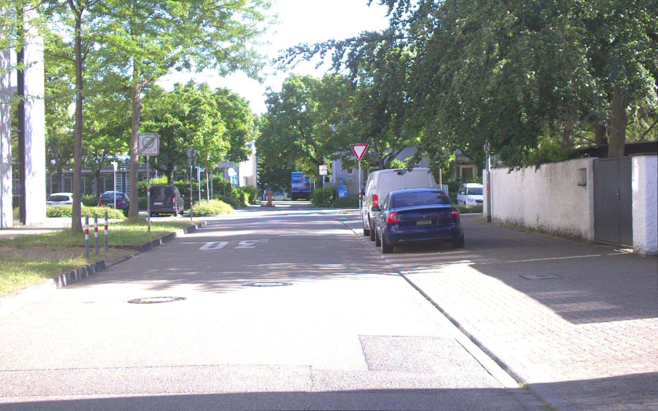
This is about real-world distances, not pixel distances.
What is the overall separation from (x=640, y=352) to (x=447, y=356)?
1709mm

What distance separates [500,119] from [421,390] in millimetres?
19185

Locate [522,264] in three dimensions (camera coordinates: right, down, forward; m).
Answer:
(3.53, 1.12, 21.16)

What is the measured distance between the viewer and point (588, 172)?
25841mm

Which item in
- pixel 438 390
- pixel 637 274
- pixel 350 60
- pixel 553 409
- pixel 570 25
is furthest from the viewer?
pixel 350 60

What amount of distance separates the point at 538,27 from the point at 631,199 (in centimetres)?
383

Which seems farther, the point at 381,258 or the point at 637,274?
the point at 381,258

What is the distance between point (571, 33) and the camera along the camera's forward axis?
2086 cm

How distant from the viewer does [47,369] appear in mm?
10081

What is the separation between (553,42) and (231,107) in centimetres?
5687

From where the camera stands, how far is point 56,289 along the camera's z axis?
17.9 metres

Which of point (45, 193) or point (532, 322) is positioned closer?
point (532, 322)

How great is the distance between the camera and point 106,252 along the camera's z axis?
85.2 ft

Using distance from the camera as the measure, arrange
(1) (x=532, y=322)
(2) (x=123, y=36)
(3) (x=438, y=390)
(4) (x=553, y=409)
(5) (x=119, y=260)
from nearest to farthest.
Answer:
(4) (x=553, y=409) < (3) (x=438, y=390) < (1) (x=532, y=322) < (5) (x=119, y=260) < (2) (x=123, y=36)

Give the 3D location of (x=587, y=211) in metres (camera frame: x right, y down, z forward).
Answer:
(5.82, 0.23, 26.16)

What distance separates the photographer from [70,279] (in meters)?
18.9

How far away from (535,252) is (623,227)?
182 cm

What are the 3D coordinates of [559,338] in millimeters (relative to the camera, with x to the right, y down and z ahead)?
(2305, 1350, 11656)

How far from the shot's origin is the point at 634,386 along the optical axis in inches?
348

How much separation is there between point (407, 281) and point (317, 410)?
10.9 meters

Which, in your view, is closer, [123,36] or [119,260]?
[119,260]

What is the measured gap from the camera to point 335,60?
23.6 meters

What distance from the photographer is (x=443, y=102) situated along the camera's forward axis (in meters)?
24.7
